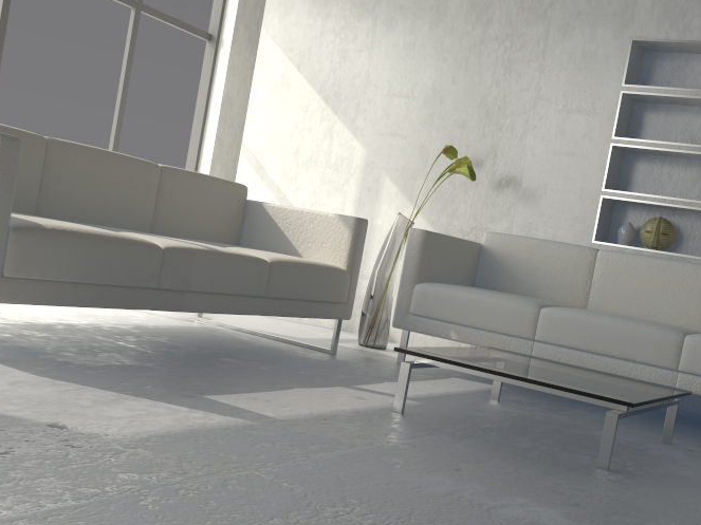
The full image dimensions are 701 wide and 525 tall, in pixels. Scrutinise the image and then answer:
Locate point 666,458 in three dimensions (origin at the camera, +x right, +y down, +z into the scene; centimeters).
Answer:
(96, 59, 278)

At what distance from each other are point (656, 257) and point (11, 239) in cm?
274

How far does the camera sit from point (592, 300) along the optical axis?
4.21m

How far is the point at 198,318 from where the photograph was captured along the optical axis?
14.3ft

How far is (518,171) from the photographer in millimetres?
4692

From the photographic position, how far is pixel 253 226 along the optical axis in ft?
13.9

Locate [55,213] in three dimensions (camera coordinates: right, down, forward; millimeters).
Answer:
(-1041, -170, 3361)

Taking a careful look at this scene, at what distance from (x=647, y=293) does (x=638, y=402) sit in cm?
172

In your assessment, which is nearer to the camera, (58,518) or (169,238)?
(58,518)

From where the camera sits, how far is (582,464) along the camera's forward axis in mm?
2467

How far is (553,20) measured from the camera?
466cm

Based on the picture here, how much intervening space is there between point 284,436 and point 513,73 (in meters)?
3.07

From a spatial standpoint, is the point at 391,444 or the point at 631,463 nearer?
the point at 391,444

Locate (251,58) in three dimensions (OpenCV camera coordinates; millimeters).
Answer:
(-718, -1476, 6893)

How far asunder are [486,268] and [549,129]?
77 cm

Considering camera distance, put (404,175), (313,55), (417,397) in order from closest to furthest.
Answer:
(417,397)
(404,175)
(313,55)

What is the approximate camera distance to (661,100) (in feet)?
14.7

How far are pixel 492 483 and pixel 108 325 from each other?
2.01 meters

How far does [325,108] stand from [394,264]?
1260mm

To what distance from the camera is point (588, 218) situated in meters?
4.49

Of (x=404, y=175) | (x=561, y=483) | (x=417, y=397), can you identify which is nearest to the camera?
(x=561, y=483)

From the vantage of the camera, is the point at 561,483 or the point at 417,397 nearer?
the point at 561,483

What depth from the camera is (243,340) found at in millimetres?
3904
